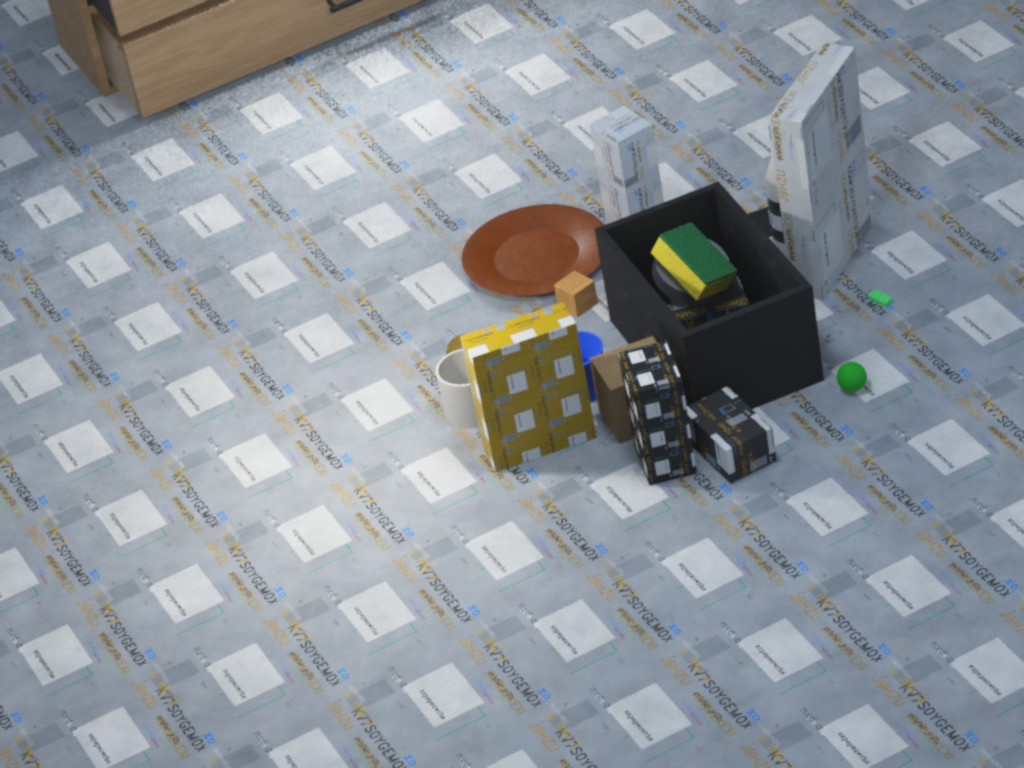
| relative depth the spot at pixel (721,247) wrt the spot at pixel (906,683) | 67 cm |
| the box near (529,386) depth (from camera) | 463 cm |
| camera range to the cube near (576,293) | 492 cm |
